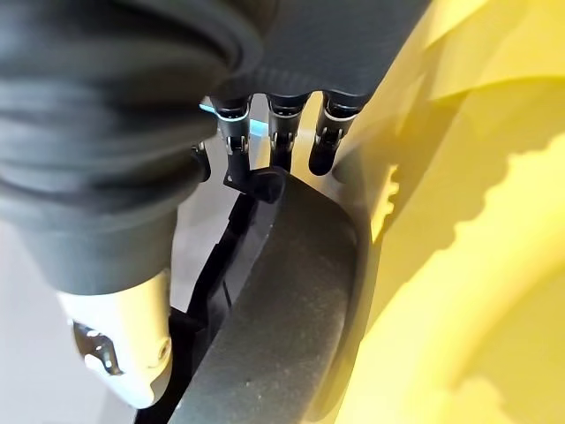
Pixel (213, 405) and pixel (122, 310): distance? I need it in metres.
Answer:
0.036 m
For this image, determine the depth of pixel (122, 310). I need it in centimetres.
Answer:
7.4 cm
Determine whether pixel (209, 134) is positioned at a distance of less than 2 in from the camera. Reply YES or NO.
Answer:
NO
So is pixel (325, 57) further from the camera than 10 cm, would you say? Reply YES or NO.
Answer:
NO
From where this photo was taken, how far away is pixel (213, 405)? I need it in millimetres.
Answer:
77 mm
